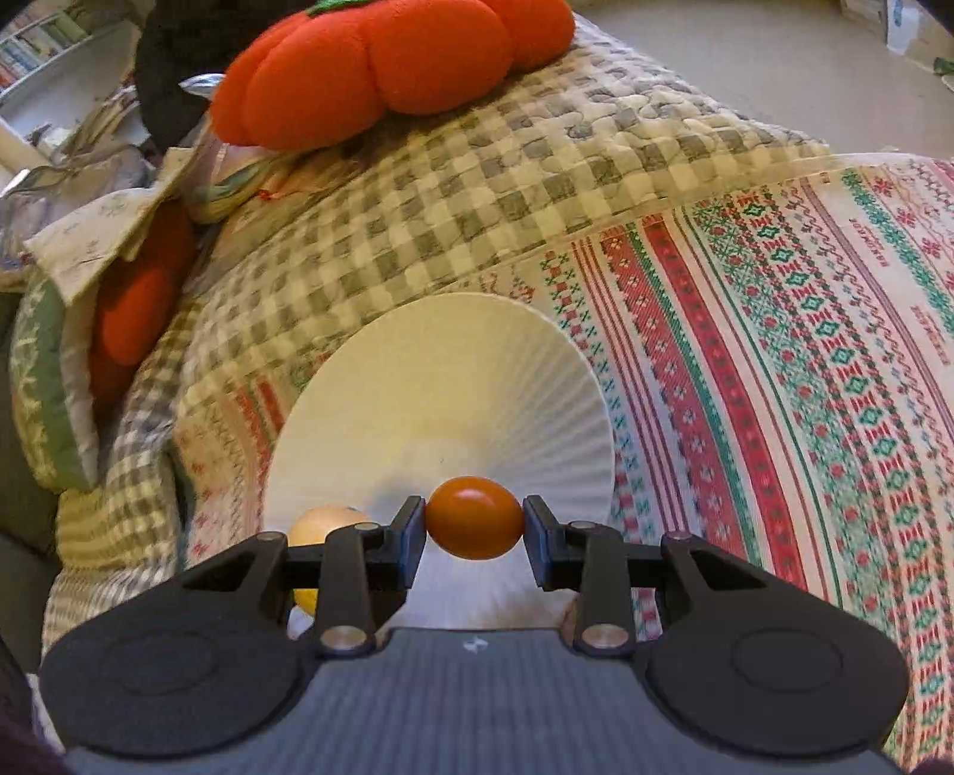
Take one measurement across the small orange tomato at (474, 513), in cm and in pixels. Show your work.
True size ≈ 2.7 cm
Endpoints: (474, 477), (474, 559)
Size in the image = 559 - 477 = 82 px
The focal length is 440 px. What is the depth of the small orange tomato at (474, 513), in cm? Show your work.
Distance from the camera = focal length * true size / size in the image = 440 * 2.7 / 82 = 14.5 cm
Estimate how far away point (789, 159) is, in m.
0.203
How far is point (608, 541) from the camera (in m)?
0.089
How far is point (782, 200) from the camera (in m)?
0.210
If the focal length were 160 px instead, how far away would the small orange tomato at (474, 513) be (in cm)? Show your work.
Distance from the camera = focal length * true size / size in the image = 160 * 2.7 / 82 = 5.3 cm
